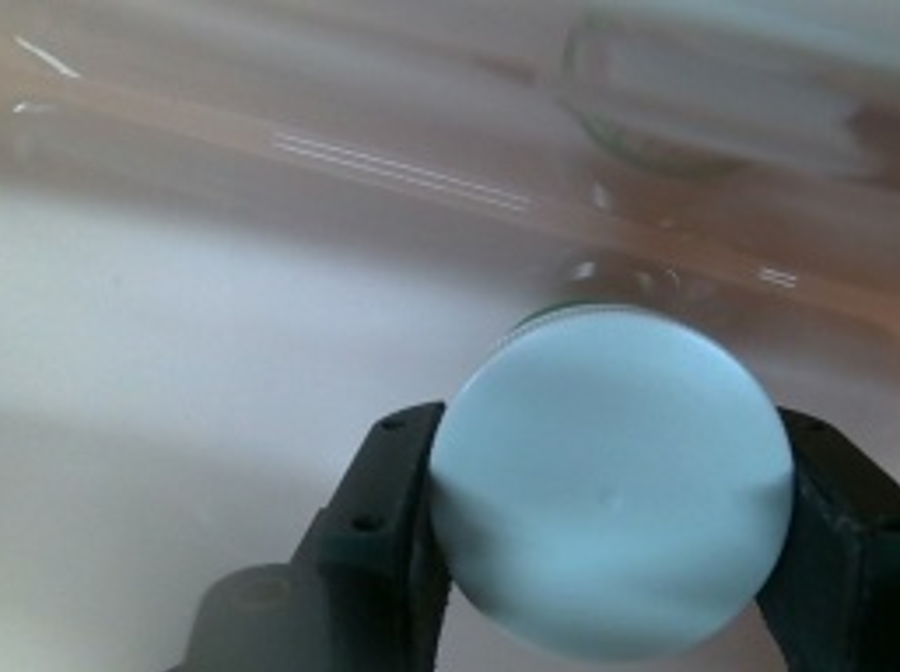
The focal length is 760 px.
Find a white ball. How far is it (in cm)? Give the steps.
Pixel: (607, 453)
Edges: (474, 380), (750, 595)
Apparent span = sqrt((750 - 474)**2 + (595 - 380)**2) = 350 px
Physical span ~ 4.0 cm
Depth = focal length * physical span / apparent span = 760 * 4.0 / 350 = 8.7 cm
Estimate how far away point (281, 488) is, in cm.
16.5
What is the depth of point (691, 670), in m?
0.166
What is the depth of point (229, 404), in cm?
16.2
